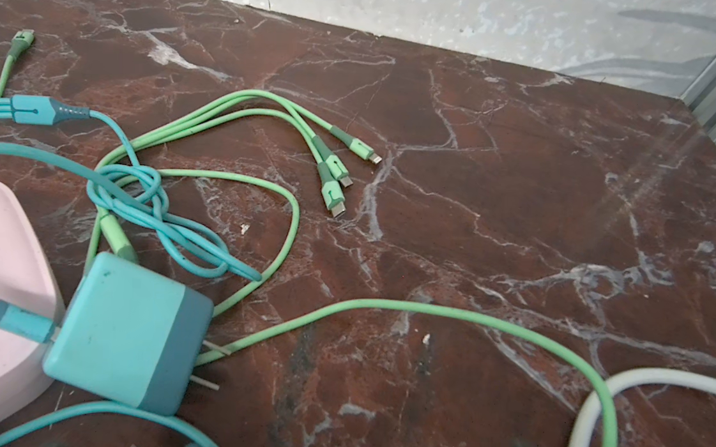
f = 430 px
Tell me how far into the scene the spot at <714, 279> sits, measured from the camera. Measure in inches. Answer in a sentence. From the lens, the spot at <714, 279> is about 11.5 in away.
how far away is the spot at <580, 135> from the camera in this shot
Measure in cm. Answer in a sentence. The depth of the spot at <580, 135> is 36.2 cm.
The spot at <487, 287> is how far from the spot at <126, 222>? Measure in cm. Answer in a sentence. The vector from the spot at <126, 222> to the spot at <487, 287> has a length of 18.9 cm.
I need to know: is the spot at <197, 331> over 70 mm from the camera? yes
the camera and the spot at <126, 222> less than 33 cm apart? yes
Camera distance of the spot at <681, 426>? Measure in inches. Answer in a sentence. From the viewpoint of this photo, the spot at <681, 426> is 8.7 in away.
